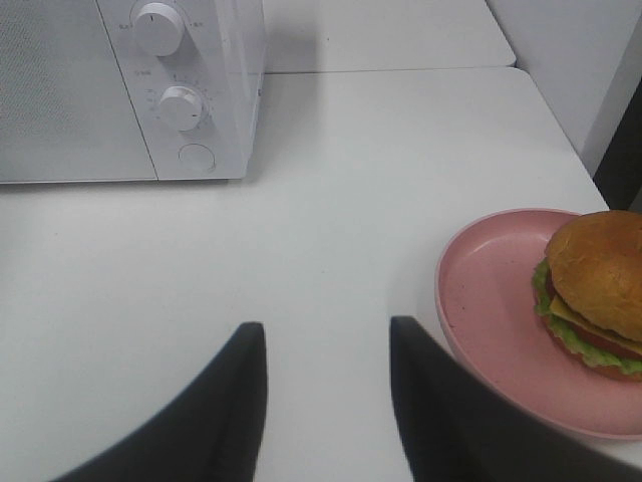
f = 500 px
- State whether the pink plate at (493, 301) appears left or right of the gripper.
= right
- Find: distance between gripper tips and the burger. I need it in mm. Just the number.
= 273
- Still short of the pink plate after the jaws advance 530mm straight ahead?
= no
